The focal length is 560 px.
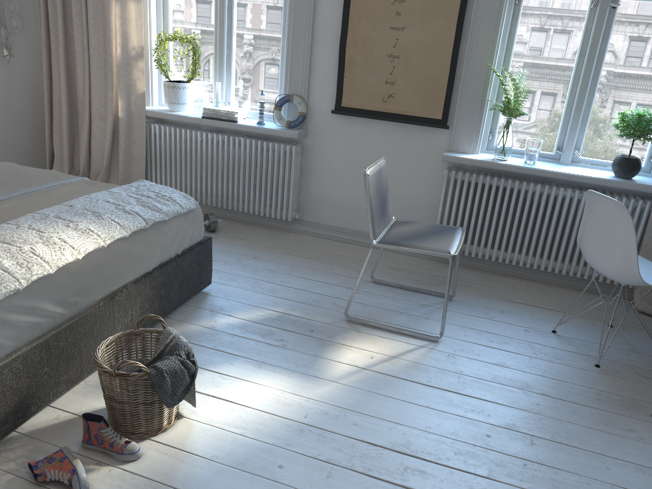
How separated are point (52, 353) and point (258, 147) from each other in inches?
88.7

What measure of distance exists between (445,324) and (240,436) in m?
1.38

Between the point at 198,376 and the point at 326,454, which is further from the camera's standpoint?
the point at 198,376

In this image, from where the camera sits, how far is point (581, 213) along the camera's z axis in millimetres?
3398

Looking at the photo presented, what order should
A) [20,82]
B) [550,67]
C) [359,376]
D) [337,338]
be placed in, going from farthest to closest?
[20,82] → [550,67] → [337,338] → [359,376]

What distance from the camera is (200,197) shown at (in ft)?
13.9

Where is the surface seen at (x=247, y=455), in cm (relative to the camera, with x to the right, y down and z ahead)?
(-28, 71, 199)

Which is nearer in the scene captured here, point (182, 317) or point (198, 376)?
point (198, 376)

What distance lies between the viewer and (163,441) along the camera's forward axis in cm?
201

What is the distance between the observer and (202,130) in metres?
4.07

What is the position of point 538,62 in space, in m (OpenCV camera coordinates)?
(1.30, -1.17, 3.45)

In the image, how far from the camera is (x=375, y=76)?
3.63 metres

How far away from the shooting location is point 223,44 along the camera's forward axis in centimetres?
400

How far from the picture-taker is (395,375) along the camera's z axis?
2528mm

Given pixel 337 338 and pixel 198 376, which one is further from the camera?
pixel 337 338

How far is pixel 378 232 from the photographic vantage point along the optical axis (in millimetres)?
2905

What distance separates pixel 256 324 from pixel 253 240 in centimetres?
118

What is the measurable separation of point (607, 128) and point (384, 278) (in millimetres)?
1633

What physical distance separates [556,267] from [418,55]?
1.58 meters

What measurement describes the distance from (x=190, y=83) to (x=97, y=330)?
94.0 inches

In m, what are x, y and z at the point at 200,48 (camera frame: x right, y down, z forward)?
(-0.91, -1.51, 4.12)

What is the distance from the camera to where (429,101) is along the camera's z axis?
357 cm

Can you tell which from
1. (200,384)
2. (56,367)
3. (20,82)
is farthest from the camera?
(20,82)
